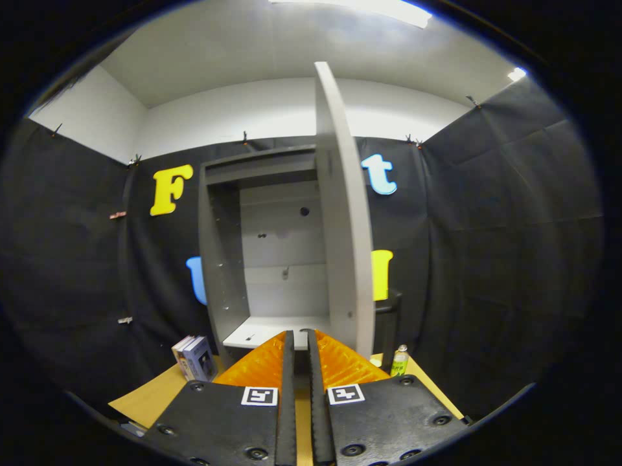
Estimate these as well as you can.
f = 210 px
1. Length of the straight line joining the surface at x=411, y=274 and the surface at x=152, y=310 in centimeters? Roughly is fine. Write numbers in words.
one hundred fifty-two centimetres
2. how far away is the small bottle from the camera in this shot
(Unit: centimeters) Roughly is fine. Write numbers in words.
sixty-two centimetres
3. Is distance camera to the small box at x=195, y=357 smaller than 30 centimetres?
no
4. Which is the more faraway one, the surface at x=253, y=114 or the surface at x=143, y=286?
the surface at x=253, y=114
